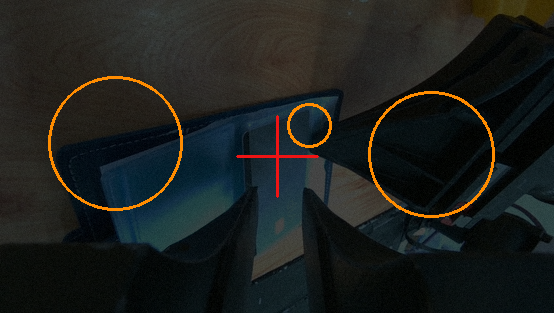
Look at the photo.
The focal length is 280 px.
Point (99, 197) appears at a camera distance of 5 in.
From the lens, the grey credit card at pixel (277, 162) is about 7 in away.
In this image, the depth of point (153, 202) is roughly 5 in.
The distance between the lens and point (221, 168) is 6 in.
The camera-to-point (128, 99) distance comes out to 4 in.
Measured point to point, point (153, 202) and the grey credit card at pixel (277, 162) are 3 in apart.
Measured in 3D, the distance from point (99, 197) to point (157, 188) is 1 in.
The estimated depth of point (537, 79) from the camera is 4 in.
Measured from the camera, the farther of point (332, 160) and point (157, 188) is point (332, 160).
